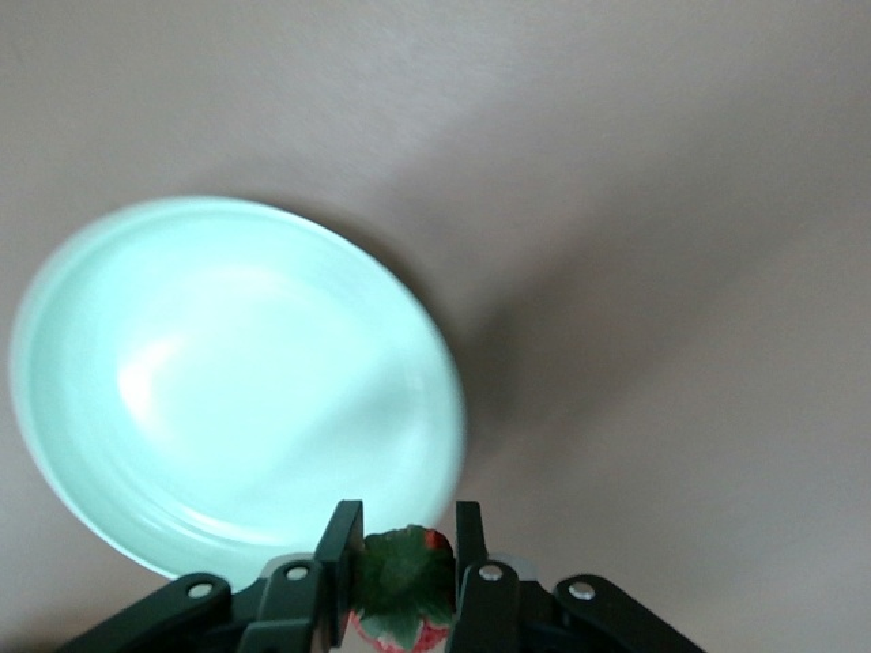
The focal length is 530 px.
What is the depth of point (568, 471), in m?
0.268
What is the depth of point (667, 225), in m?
0.229
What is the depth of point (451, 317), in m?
0.244
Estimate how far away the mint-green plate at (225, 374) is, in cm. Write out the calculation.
Real size: about 19.0 cm
Edges: (31, 449), (428, 315)
Apparent size = sqrt((428 - 31)^2 + (449 - 315)^2) = 419 px
Depth = focal length * real size / apparent size = 530 * 19.0 / 419 = 24.0 cm
